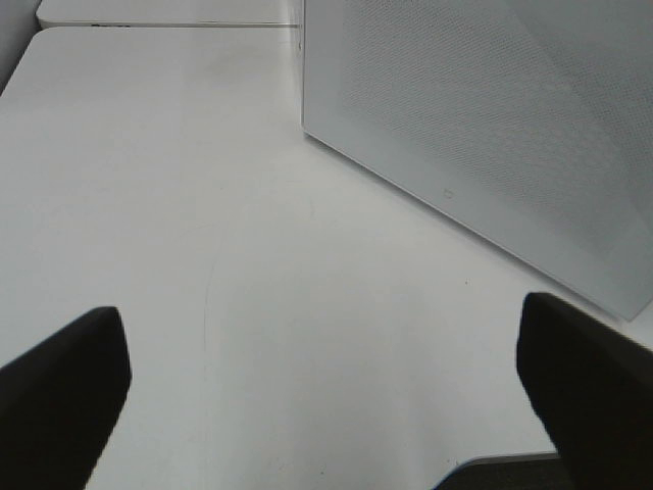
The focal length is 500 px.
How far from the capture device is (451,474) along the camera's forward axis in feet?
1.093

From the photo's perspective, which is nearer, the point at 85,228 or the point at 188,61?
the point at 85,228

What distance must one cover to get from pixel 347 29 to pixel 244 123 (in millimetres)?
194

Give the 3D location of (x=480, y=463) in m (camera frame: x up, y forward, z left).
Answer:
(-0.160, 0.338, -0.103)

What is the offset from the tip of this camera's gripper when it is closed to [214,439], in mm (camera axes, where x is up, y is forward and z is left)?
(-114, 219, 74)

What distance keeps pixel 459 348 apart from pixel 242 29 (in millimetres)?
519

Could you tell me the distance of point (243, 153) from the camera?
0.527 meters

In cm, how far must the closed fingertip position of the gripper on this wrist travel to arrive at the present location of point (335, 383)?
26.3

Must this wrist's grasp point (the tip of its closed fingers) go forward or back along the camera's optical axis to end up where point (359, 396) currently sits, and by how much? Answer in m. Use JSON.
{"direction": "forward", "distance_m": 0.243}

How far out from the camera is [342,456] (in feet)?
1.104

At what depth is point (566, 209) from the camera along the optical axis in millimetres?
366

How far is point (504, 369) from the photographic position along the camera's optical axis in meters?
0.383

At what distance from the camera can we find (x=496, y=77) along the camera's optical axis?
0.324 meters

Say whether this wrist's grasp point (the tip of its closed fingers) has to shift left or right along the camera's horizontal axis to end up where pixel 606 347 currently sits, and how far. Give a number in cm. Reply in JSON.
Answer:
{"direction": "right", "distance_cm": 5.1}

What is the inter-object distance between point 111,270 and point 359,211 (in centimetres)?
22.5

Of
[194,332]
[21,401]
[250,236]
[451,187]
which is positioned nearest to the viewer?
[21,401]

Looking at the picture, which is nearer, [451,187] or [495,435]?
[495,435]

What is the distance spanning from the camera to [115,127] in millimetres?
546

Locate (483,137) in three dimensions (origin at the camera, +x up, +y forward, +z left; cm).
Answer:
(6.2, 36.5, -11.4)

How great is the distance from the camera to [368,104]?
421 mm

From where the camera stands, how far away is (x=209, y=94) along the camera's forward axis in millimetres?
592

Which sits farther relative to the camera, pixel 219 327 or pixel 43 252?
pixel 43 252

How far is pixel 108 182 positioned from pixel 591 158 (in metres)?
0.415

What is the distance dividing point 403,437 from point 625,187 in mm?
220

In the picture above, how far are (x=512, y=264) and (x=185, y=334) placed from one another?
283 millimetres

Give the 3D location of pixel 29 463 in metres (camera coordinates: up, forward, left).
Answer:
(-0.040, 0.083, 0.048)

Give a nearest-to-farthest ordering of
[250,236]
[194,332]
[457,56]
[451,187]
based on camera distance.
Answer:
[457,56], [194,332], [451,187], [250,236]
